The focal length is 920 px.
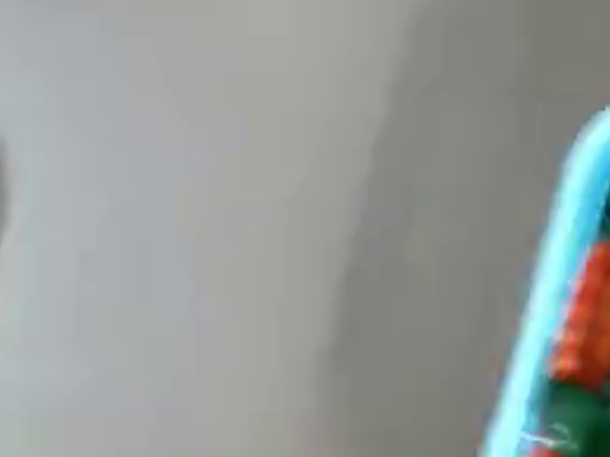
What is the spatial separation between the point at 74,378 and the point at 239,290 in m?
0.119

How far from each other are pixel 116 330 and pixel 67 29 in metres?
0.182

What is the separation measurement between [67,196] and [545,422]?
0.316m

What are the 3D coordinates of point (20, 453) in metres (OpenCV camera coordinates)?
(-0.176, 0.143, 0.611)

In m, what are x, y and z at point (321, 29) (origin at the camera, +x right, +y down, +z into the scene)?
(0.011, -0.116, 0.545)

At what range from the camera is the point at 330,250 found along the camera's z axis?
557mm

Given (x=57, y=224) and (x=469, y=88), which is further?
(x=57, y=224)

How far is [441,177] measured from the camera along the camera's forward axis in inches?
21.23

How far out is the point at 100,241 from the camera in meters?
0.586

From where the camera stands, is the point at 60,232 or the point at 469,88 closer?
the point at 469,88

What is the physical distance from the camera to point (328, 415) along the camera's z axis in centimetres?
56.8

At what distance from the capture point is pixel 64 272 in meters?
0.592

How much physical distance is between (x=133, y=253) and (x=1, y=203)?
8.5 centimetres

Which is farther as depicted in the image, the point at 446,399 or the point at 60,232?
the point at 60,232

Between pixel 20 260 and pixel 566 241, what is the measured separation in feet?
1.170

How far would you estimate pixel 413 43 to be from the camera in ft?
1.756

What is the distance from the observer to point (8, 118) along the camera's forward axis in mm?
589

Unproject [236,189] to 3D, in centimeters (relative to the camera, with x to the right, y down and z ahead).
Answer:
(-3.9, -2.3, 56.5)

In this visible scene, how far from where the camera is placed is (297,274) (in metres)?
0.563

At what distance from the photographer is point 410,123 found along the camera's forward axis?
0.540 m

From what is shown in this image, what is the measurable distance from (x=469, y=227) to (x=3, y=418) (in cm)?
31.7
